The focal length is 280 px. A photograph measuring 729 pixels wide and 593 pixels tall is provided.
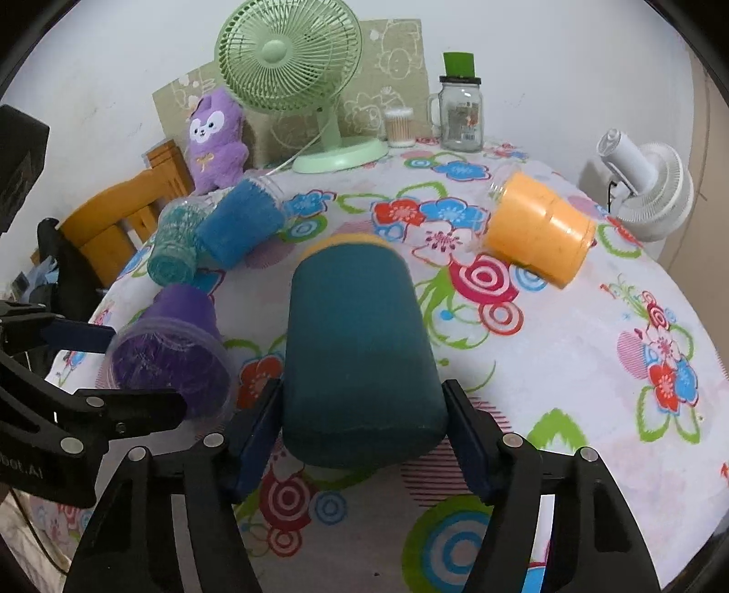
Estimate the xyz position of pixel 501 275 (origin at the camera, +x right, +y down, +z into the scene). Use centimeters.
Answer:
(10.2, -2.7, 18.8)

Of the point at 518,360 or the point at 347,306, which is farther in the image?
the point at 518,360

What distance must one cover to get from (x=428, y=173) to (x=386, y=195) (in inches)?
3.60

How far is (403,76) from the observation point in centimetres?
41.0

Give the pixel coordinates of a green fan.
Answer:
[292, 59]

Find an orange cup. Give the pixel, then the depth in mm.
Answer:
(538, 233), 152 mm

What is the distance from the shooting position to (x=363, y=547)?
3.52 inches

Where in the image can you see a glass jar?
(460, 114)

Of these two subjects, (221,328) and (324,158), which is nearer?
(221,328)

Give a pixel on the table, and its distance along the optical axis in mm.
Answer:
[570, 365], 129 mm

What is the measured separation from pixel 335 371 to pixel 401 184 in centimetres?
29.7

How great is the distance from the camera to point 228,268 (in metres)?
0.244

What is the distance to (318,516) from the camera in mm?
102

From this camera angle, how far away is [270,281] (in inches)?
8.81

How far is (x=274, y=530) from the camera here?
0.318 feet

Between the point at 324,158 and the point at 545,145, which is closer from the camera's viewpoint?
the point at 324,158

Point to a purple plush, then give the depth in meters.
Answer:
(217,137), 0.401 meters

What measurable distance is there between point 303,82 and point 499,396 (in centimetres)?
40.3

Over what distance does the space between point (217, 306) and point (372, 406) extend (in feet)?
0.597

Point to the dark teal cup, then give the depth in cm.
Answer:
[360, 356], 9.7 cm

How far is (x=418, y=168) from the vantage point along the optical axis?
1.189ft

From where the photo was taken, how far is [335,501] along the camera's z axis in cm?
10.6

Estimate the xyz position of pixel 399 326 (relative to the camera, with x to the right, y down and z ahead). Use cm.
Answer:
(1.4, 0.6, 10.9)
